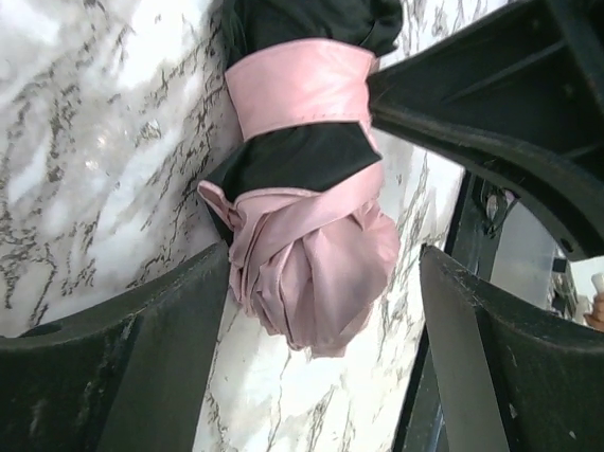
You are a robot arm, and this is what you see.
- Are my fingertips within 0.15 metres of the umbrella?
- Yes
